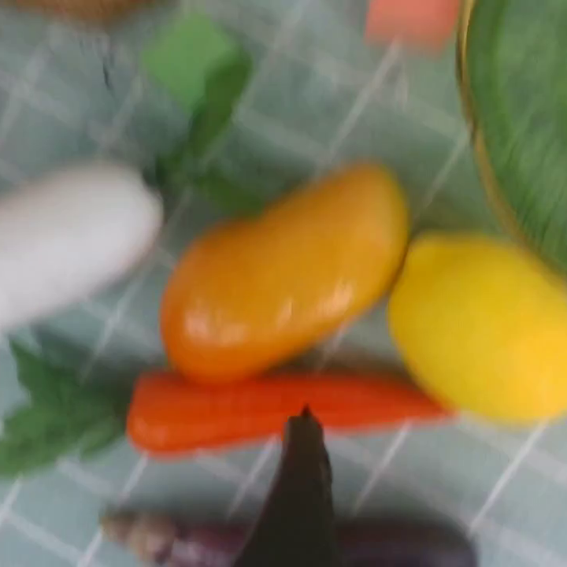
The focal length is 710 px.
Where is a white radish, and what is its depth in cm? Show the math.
Location: (42, 249)
Opposite edges: (1, 199), (57, 310)
Apparent size = √((57 − 1)² + (310 − 199)²) = 124 px
Actual size ≈ 5.3 cm
Depth = focal length × actual size ÷ apparent size = 710 × 5.3 ÷ 124 = 30.3 cm
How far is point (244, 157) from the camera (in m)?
0.336
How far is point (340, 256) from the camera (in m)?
0.278
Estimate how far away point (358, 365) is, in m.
0.329
